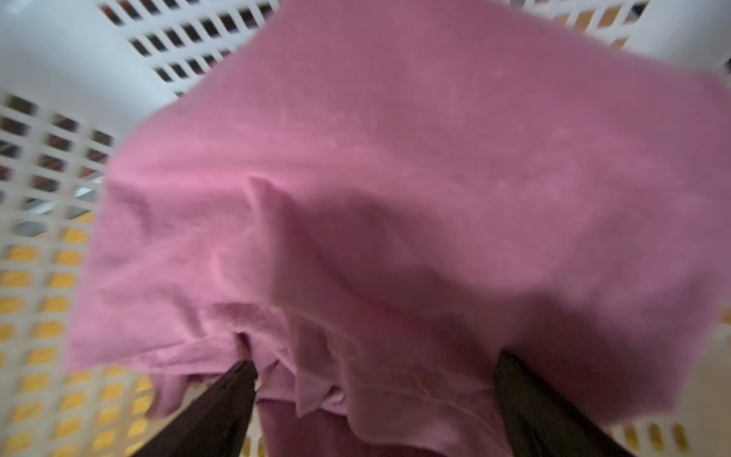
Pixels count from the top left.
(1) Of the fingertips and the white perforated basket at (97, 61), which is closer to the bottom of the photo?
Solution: the fingertips
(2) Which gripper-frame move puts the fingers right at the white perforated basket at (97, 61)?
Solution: 137 mm left / 100 mm up / 86 mm forward
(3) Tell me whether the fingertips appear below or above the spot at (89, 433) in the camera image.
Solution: above
